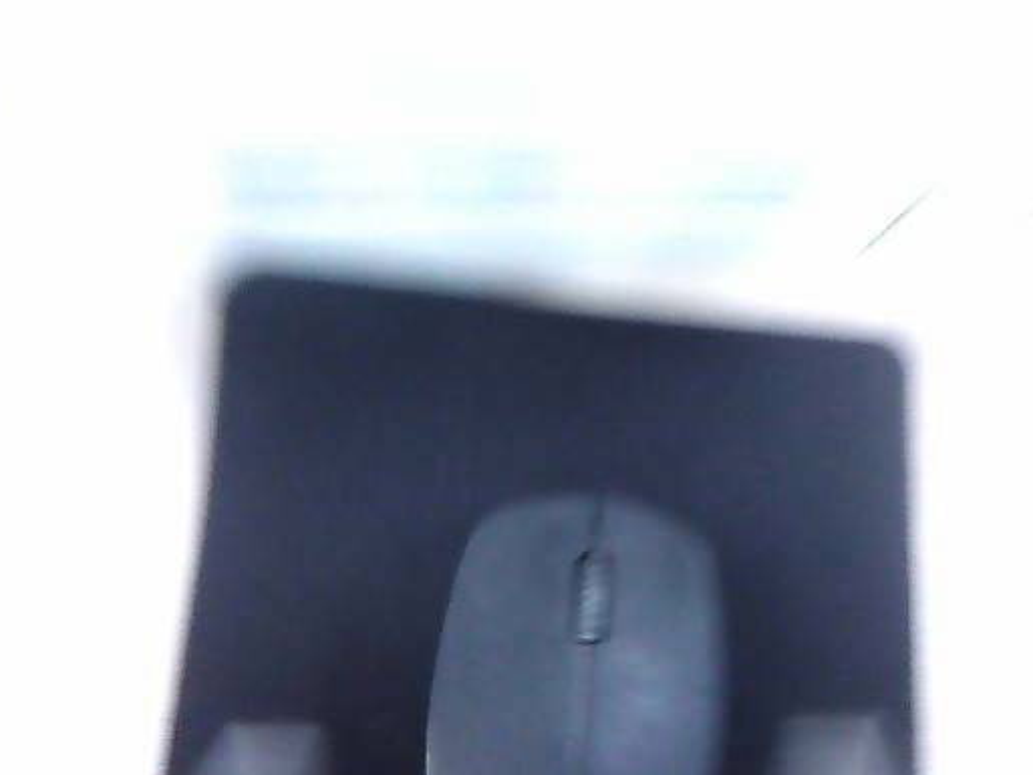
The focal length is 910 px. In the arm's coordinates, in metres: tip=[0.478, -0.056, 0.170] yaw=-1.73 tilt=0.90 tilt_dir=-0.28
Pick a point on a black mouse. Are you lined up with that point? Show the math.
Black mouse: at (552, 661)
Going straight down, the gripper lands at: (525, 712)
Gap right in the picture: about 0.005 m
Gap up in the picture: about 0.011 m
Picture right, in the arm's axes = (cos(yaw), sin(yaw)) = (cos(-1.73), sin(-1.73)) = (-0.159, -0.987)
Picture up, in the arm's axes = (-sin(yaw), cos(yaw)) = (0.987, -0.159)
Move = gap right * picture right + gap up * picture up = 0.005 * (-0.159, -0.987) + 0.011 * (0.987, -0.159) = (0.010, -0.007) m
New position = tip + move = (0.478, -0.056) + (0.010, -0.007) = (0.488, -0.063) m
Distance to move = sqrt(0.010^2 + (-0.007)^2) = 0.012 m
Lined up (within 0.02 m)? 0.012 < 0.02, so yes
